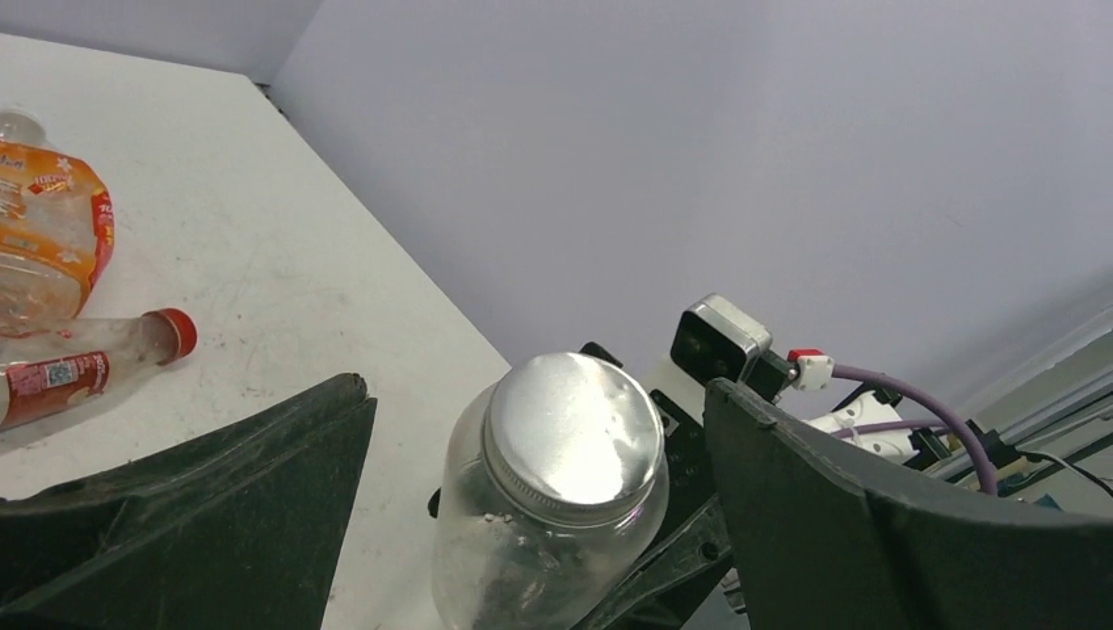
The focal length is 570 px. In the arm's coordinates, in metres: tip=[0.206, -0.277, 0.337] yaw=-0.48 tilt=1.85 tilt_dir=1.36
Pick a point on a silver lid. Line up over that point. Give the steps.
Silver lid: at (574, 436)
Going straight down, the gripper lands at: (498, 418)
Error right in the picture ≈ 0.019 m
Error up in the picture ≈ 0.000 m
Picture right, in the arm's axes = (cos(yaw), sin(yaw)) = (cos(-0.48), sin(-0.48)) = (0.887, -0.462)
Picture up, in the arm's axes = (-sin(yaw), cos(yaw)) = (0.462, 0.887)
Move = error right × picture right + error up × picture up = 0.019 × (0.887, -0.462) + 0.000 × (0.462, 0.887) = (0.017, -0.009) m
New position = tip + move = (0.206, -0.277) + (0.017, -0.009) = (0.223, -0.286) m
Distance to move = √(0.017² + (-0.009)²) = 0.019 m
Lined up before the move (within 0.02 m)? 0.019 < 0.02, so yes
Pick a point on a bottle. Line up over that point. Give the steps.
Bottle: at (554, 484)
Going straight down, the gripper lands at: (498, 418)
Error right in the picture ≈ 0.018 m
Error up in the picture ≈ -0.014 m
Picture right, in the arm's axes = (cos(yaw), sin(yaw)) = (cos(-0.48), sin(-0.48)) = (0.887, -0.462)
Picture up, in the arm's axes = (-sin(yaw), cos(yaw)) = (0.462, 0.887)
Move = error right × picture right + error up × picture up = 0.018 × (0.887, -0.462) + (-0.014) × (0.462, 0.887) = (0.009, -0.021) m
New position = tip + move = (0.206, -0.277) + (0.009, -0.021) = (0.215, -0.298) m
Distance to move = √(0.009² + (-0.021)²) = 0.023 m
Lined up before the move (within 0.02 m)? 0.023 ≥ 0.02, so no
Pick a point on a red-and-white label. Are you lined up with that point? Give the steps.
Red-and-white label: at (55, 383)
Going straight down, the gripper lands at: (498, 418)
Error right in the picture ≈ -0.142 m
Error up in the picture ≈ 0.143 m
Picture right, in the arm's axes = (cos(yaw), sin(yaw)) = (cos(-0.48), sin(-0.48)) = (0.887, -0.462)
Picture up, in the arm's axes = (-sin(yaw), cos(yaw)) = (0.462, 0.887)
Move = error right × picture right + error up × picture up = -0.142 × (0.887, -0.462) + 0.143 × (0.462, 0.887) = (-0.060, 0.192) m
New position = tip + move = (0.206, -0.277) + (-0.060, 0.192) = (0.146, -0.085) m
Distance to move = √((-0.060)² + 0.192²) = 0.201 m
Lined up (within 0.02 m)? 0.201 ≥ 0.02, so no
